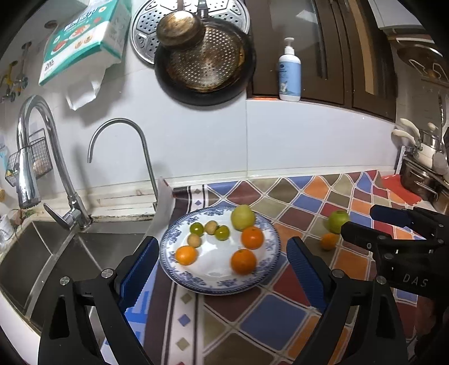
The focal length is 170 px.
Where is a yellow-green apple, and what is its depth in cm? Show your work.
Pixel: (243, 217)
Endpoints: (231, 223), (253, 211)
Span in the image = √((253 - 231)² + (223 - 211)²) = 25 px
Actual span ≈ 4.8 cm
Distance from the camera = focal length · actual span / span in the image = 170 · 4.8 / 25 = 32.6 cm
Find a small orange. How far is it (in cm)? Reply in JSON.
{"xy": [329, 241], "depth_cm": 25.7}
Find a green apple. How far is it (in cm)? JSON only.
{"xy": [338, 221], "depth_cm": 28.3}
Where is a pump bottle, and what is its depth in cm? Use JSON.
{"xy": [289, 73], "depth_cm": 34.0}
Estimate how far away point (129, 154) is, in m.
0.407
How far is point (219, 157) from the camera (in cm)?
43.4
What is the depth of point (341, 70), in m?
0.371
